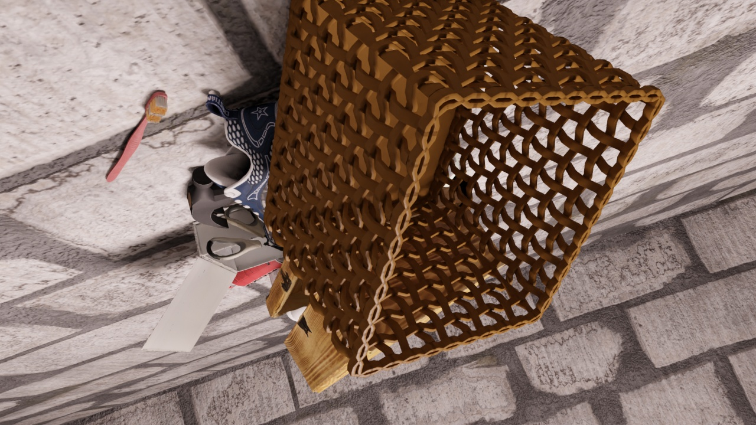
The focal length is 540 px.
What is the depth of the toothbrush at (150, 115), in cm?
57.4
